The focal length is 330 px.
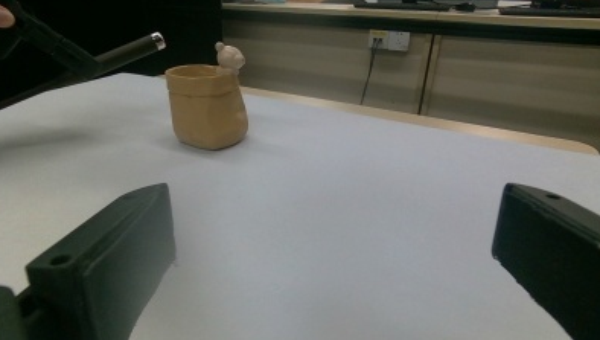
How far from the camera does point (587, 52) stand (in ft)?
3.774

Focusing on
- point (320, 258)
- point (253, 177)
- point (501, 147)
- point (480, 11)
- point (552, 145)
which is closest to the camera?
point (320, 258)

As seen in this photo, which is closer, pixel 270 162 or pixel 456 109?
pixel 270 162

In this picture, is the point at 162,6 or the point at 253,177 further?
the point at 162,6

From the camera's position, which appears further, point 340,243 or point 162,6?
point 162,6

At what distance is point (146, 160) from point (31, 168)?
11.0 centimetres

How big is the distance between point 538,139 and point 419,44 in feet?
3.460

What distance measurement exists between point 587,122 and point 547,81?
0.717 feet

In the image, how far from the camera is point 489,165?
0.337 metres

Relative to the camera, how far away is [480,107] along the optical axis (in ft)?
4.580

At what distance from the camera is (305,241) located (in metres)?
0.236

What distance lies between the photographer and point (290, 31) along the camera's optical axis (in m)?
1.563

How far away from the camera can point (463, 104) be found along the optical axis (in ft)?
4.661

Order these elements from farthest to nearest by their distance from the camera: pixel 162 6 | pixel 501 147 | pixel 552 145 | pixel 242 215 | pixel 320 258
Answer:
pixel 162 6 → pixel 552 145 → pixel 501 147 → pixel 242 215 → pixel 320 258

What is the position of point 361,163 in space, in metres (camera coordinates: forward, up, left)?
(0.338, 0.006, -0.063)

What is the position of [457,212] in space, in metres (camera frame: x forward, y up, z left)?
(0.267, -0.035, -0.128)

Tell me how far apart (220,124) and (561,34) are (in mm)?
1361

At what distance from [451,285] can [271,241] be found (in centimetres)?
12.0

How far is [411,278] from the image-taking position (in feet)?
0.678

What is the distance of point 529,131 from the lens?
4.436 feet

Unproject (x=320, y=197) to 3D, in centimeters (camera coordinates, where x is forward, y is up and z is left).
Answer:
(28.5, -2.4, -1.8)

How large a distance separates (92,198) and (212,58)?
1.325 metres

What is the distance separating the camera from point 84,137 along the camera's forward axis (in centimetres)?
39.4
